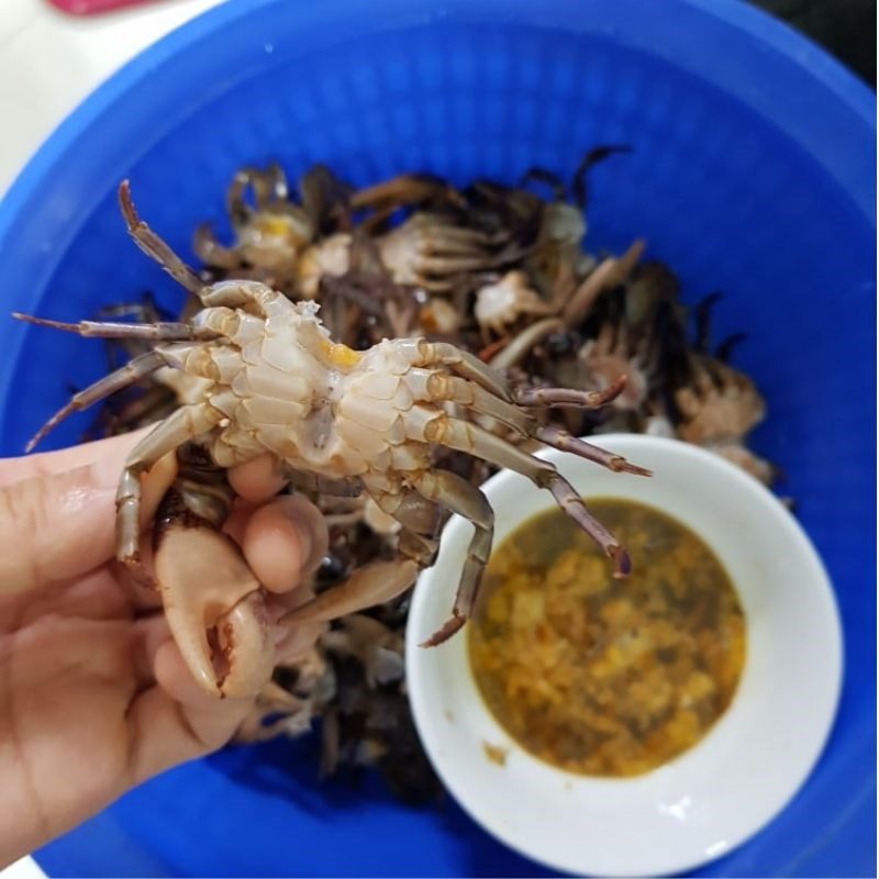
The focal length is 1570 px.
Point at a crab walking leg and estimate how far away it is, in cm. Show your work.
Position in the image: (515, 418)
Edge pixels: (410, 374), (649, 475)
Size in pixels = sqrt((649 - 410)**2 + (475 - 374)**2) = 259 px
Real size ~ 4.9 cm
Distance = focal length * real size / size in pixels = 1570 * 4.9 / 259 = 29.7 cm
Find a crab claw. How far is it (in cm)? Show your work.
Position in the image: (214, 610)
Edge pixels: (181, 522), (249, 696)
Size in pixels = sqrt((249 - 181)**2 + (696 - 522)**2) = 187 px
Real size ~ 3.7 cm
Distance = focal length * real size / size in pixels = 1570 * 3.7 / 187 = 31.1 cm
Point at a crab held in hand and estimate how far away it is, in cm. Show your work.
Position in the image: (320, 451)
Edge pixels: (56, 415), (645, 473)
Size in pixels = sqrt((645 - 56)**2 + (473 - 415)**2) = 592 px
Real size ~ 11.3 cm
Distance = focal length * real size / size in pixels = 1570 * 11.3 / 592 = 30.0 cm
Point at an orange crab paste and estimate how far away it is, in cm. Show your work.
Position in the image: (607, 642)
Edge pixels: (468, 626), (743, 659)
Size in pixels = sqrt((743 - 468)**2 + (659 - 626)**2) = 277 px
Real size ~ 7.4 cm
Distance = focal length * real size / size in pixels = 1570 * 7.4 / 277 = 41.9 cm
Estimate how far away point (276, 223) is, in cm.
44.4
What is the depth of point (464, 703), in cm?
41.0
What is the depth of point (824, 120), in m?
0.40
